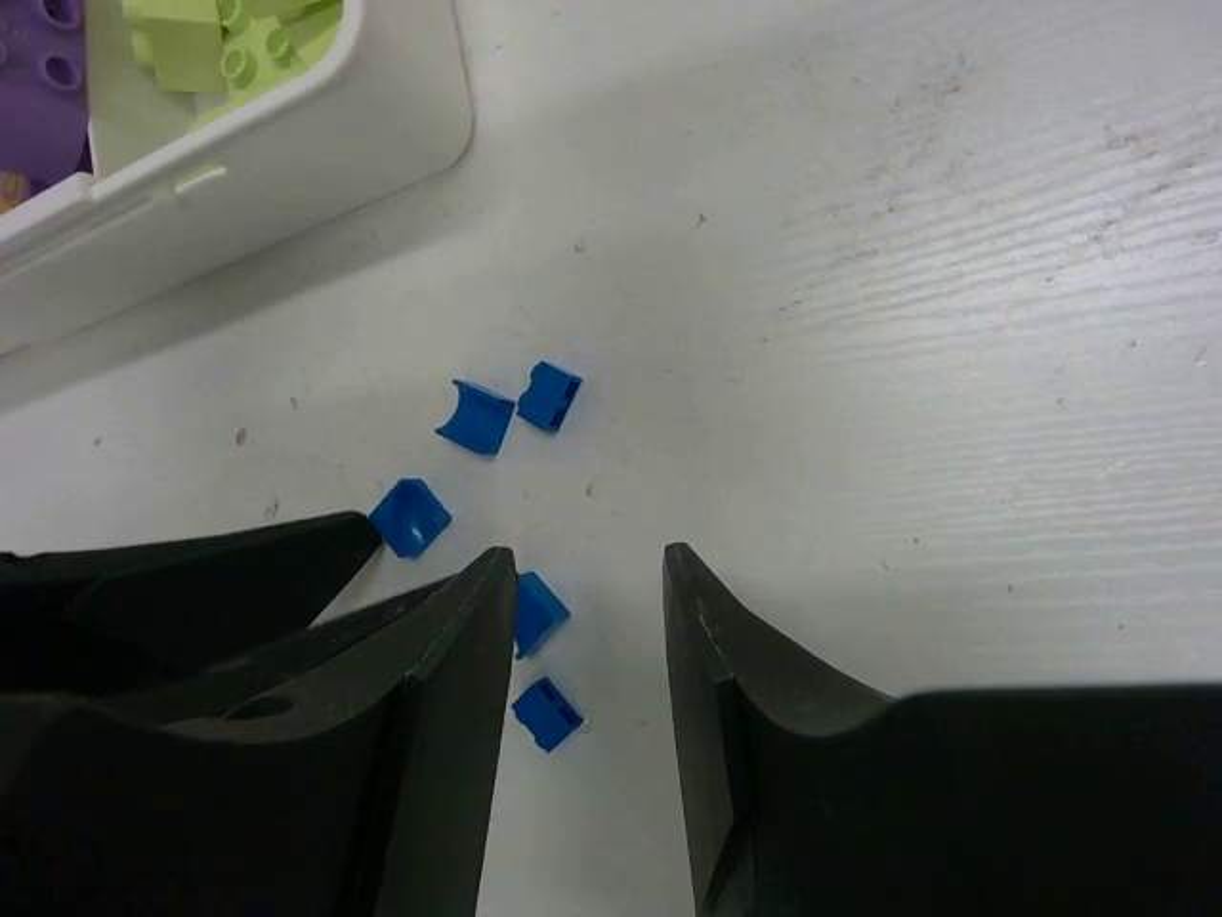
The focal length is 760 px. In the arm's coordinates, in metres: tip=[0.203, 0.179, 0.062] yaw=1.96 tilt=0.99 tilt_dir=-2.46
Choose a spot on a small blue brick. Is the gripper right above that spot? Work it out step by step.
Small blue brick: at (482, 419)
Going straight down, the gripper lands at: (663, 550)
Gap right in the image: about -0.049 m
Gap up in the image: about 0.035 m
Image right, in the arm's axes = (cos(yaw), sin(yaw)) = (cos(1.96), sin(1.96)) = (-0.379, 0.925)
Image up, in the arm's axes = (-sin(yaw), cos(yaw)) = (-0.925, -0.379)
Move = gap right * image right + gap up * image up = -0.049 * (-0.379, 0.925) + 0.035 * (-0.925, -0.379) = (-0.014, -0.059) m
New position = tip + move = (0.203, 0.179) + (-0.014, -0.059) = (0.189, 0.120) m
Length of the move = sqrt((-0.014)^2 + (-0.059)^2) = 0.061 m
Lined up (within 0.02 m)? 0.061 >= 0.02, so no
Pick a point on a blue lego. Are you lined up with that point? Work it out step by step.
Blue lego: at (409, 516)
Going straight down, the gripper lands at: (663, 550)
Gap right in the image: about -0.073 m
Gap up in the image: about 0.008 m
Image right, in the arm's axes = (cos(yaw), sin(yaw)) = (cos(1.96), sin(1.96)) = (-0.379, 0.925)
Image up, in the arm's axes = (-sin(yaw), cos(yaw)) = (-0.925, -0.379)
Move = gap right * image right + gap up * image up = -0.073 * (-0.379, 0.925) + 0.008 * (-0.925, -0.379) = (0.020, -0.071) m
New position = tip + move = (0.203, 0.179) + (0.020, -0.071) = (0.223, 0.108) m
Length of the move = sqrt(0.020^2 + (-0.071)^2) = 0.074 m
Lined up (within 0.02 m)? 0.074 >= 0.02, so no
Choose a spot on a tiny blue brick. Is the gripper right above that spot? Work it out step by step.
Tiny blue brick: at (541, 707)
Going straight down, the gripper lands at: (663, 550)
Gap right in the image: about -0.033 m
Gap up in the image: about -0.041 m
Image right, in the arm's axes = (cos(yaw), sin(yaw)) = (cos(1.96), sin(1.96)) = (-0.379, 0.925)
Image up, in the arm's axes = (-sin(yaw), cos(yaw)) = (-0.925, -0.379)
Move = gap right * image right + gap up * image up = -0.033 * (-0.379, 0.925) + (-0.041) * (-0.925, -0.379) = (0.050, -0.015) m
New position = tip + move = (0.203, 0.179) + (0.050, -0.015) = (0.253, 0.164) m
Length of the move = sqrt(0.050^2 + (-0.015)^2) = 0.052 m
Lined up (within 0.02 m)? 0.052 >= 0.02, so no
